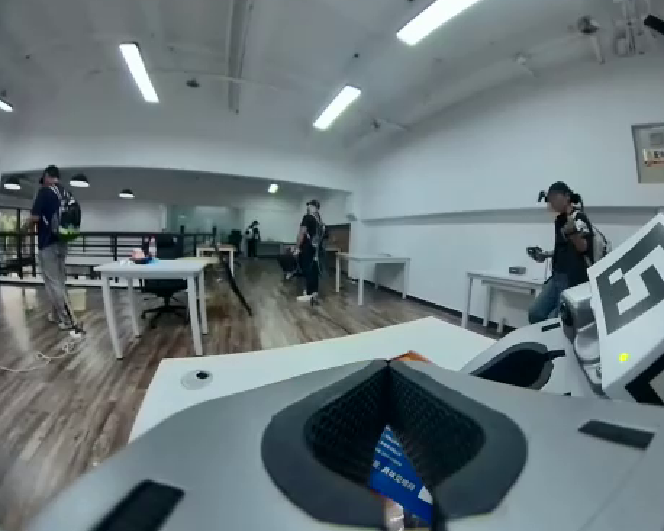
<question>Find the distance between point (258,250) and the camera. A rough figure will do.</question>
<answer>Looks like 607 centimeters.</answer>
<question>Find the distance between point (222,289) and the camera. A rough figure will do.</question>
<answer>Looks like 385 centimeters.</answer>
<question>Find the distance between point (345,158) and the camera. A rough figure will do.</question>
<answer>Looks like 468 centimeters.</answer>
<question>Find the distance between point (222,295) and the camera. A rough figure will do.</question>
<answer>Looks like 353 centimeters.</answer>
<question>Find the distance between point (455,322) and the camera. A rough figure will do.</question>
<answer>Looks like 253 centimeters.</answer>
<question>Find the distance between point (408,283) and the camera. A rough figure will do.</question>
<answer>Looks like 372 centimeters.</answer>
